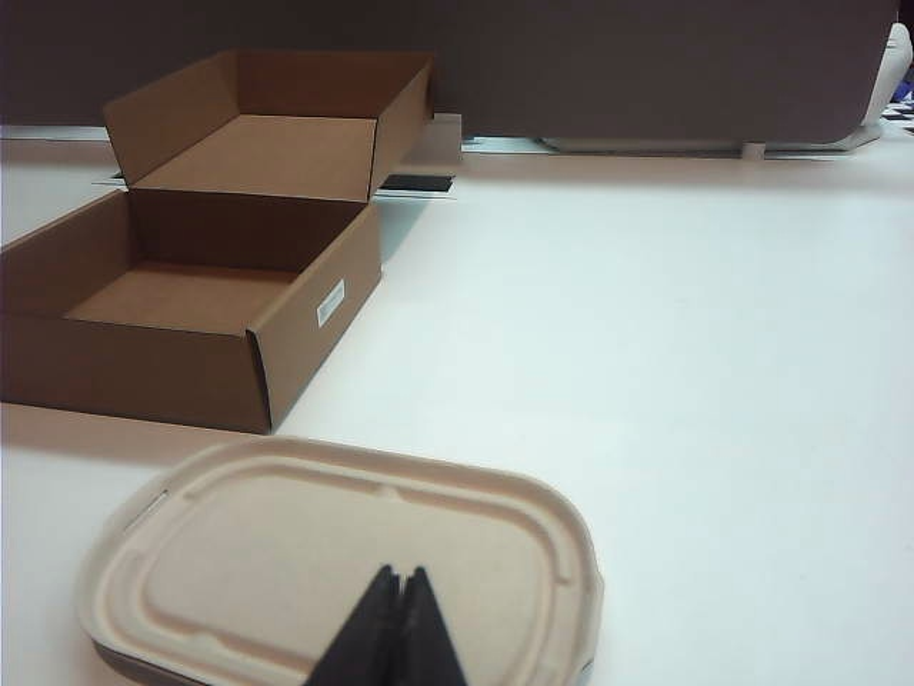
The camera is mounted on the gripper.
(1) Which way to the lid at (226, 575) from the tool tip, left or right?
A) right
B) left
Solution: B
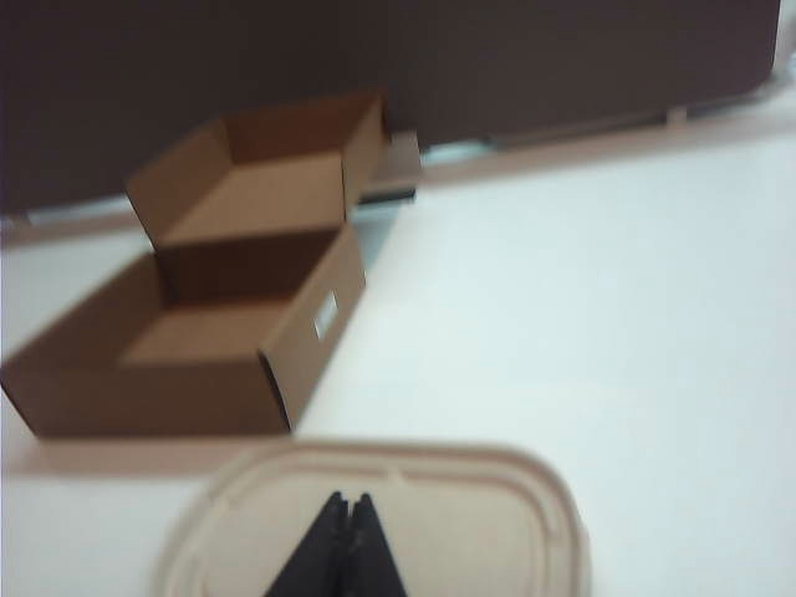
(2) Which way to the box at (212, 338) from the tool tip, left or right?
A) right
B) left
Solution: B
